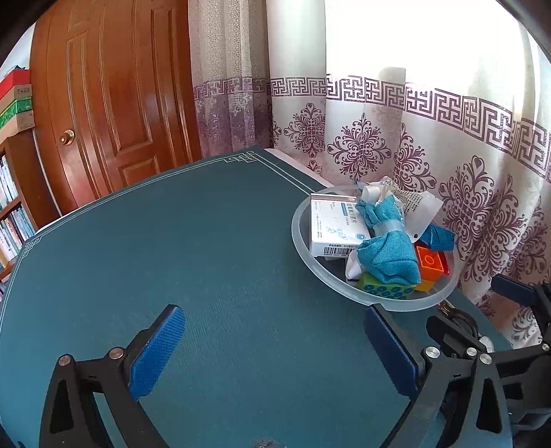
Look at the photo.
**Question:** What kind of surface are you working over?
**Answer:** A dark teal tabletop.

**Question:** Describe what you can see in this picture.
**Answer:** Black and blue gripper fingers reach over a dark teal table holding a clear bowl of mixed items, with a patterned curtain, a wooden door and a bookshelf in the background.

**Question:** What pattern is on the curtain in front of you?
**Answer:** The curtain has dark ornamental floral motifs below a Greek key style band on a pale background.

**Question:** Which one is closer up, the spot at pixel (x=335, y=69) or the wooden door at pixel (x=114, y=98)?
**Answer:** spot at pixel (x=335, y=69)

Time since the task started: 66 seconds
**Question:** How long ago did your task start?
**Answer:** Your task started 66 seconds ago.

